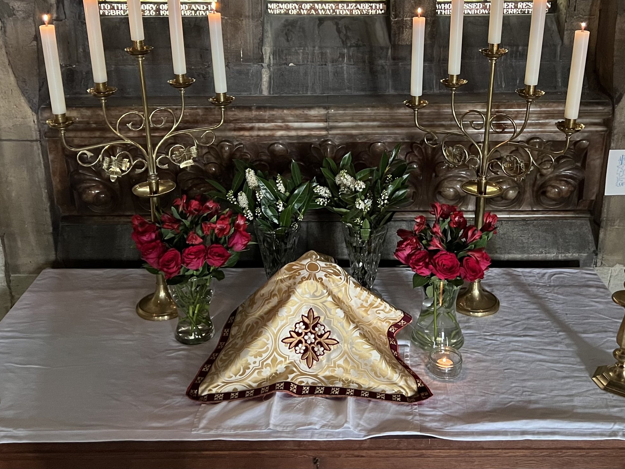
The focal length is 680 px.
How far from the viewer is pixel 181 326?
5.01 ft

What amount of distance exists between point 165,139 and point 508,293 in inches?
36.2

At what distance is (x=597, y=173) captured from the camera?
1.86 metres

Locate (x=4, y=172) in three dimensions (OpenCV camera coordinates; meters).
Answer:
(-0.85, -0.17, 1.87)

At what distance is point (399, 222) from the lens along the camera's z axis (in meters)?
1.92

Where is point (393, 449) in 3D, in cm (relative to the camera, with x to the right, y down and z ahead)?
(15, 40, 126)

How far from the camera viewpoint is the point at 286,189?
63.3 inches

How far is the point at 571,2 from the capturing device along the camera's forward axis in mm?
1835

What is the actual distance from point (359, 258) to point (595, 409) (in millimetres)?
596

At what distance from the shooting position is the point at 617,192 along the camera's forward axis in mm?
1861

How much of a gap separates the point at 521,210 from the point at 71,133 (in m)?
1.26

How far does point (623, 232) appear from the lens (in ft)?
6.25

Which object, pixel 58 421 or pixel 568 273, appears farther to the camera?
pixel 568 273

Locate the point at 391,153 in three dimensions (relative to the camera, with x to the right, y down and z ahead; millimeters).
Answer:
(200, -206, 1724)

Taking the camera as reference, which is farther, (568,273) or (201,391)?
(568,273)

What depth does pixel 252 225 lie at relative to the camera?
1.90 m

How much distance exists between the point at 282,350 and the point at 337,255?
63 cm

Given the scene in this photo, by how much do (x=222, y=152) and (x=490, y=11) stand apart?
2.52 ft

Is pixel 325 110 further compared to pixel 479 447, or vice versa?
pixel 325 110

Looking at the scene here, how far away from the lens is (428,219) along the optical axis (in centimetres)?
191

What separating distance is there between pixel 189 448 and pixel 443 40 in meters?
1.28
